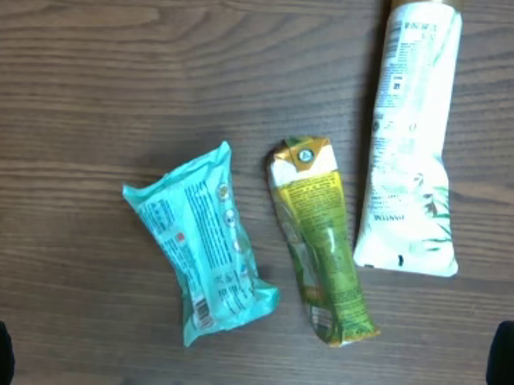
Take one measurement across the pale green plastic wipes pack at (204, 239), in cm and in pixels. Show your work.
Actual span ~ 12.0 cm
Opposite edges: (175, 169), (240, 325)
Span in the image = sqrt((240 - 175)**2 + (325 - 169)**2) = 169 px
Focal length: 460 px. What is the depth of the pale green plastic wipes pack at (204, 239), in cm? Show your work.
Depth = focal length * actual span / span in the image = 460 * 12.0 / 169 = 32.7 cm
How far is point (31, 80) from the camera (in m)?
0.351
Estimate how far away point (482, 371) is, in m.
0.088
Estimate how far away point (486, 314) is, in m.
0.342
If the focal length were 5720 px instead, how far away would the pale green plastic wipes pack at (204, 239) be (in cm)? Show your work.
Depth = focal length * actual span / span in the image = 5720 * 12.0 / 169 = 406.2 cm
